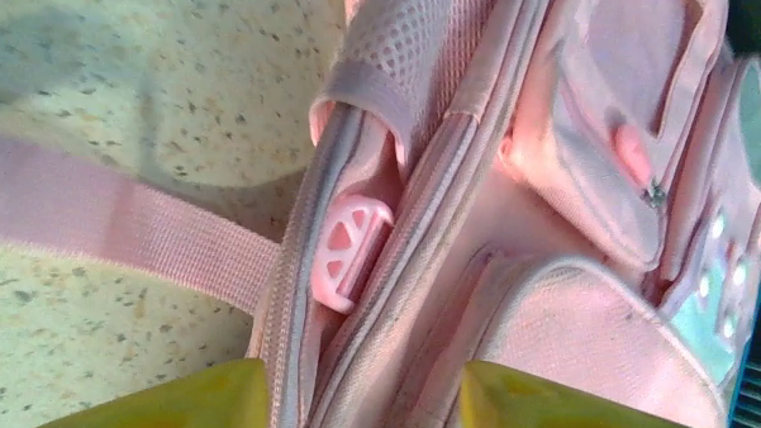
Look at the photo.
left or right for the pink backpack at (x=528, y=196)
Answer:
right
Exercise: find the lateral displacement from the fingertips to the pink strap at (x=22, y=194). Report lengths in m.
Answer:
left: 0.09 m
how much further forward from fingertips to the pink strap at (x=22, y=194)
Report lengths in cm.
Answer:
4 cm
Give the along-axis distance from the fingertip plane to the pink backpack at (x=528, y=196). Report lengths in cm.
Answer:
9 cm
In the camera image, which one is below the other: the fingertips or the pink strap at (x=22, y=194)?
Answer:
the fingertips
